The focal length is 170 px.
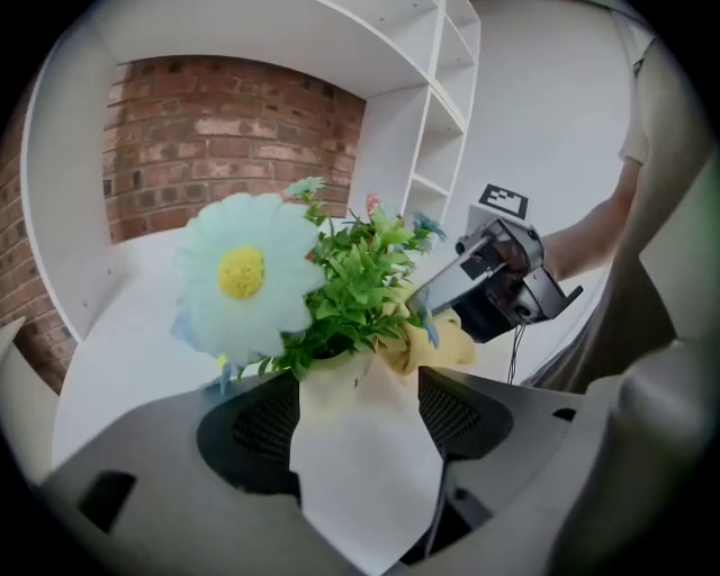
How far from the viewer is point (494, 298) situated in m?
0.158

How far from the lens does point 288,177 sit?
462mm

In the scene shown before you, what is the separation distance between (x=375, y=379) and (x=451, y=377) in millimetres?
131

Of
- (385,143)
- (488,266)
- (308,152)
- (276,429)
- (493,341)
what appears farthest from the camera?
(308,152)

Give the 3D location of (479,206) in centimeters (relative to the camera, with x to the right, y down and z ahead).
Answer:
(12.0, -8.1, 14.2)

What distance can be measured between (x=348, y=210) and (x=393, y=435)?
62.2 centimetres

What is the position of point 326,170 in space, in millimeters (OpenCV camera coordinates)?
(-122, -413, 529)

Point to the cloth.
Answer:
(431, 349)

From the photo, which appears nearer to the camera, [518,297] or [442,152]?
[518,297]

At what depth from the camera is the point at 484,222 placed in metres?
0.154

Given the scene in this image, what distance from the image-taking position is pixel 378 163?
432mm

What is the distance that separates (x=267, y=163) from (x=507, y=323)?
25.49 inches

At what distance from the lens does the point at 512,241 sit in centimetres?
12.3

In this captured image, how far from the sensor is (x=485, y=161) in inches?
24.24

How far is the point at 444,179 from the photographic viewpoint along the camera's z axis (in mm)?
540

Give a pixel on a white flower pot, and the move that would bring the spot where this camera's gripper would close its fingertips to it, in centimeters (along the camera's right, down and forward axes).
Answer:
(361, 433), offset (-0.7, 8.3, 1.8)

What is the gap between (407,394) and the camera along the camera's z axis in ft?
0.559

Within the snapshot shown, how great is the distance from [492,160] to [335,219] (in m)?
0.825

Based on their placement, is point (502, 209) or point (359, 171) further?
point (359, 171)
